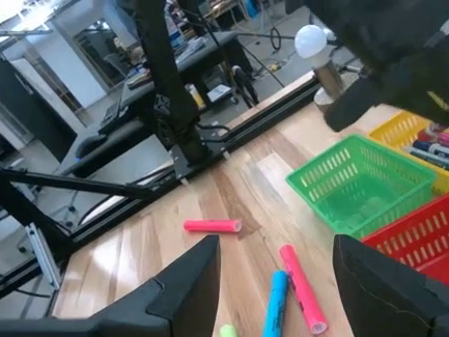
In the camera view, which horizontal direction from the green basket at column 362, row 185 is the gripper in?

left

With the yellow marker at column 228, row 333 as the goal, is the required motion of the green basket at column 362, row 185 to the left or to the right in the image?

left

For the pink marker at column 316, row 321 to reach the location of the green basket at column 362, row 185, what distances along the camera's left/right, up/down and forward/back are needed?

right 90 millimeters, up 129 millimeters and forward 137 millimeters

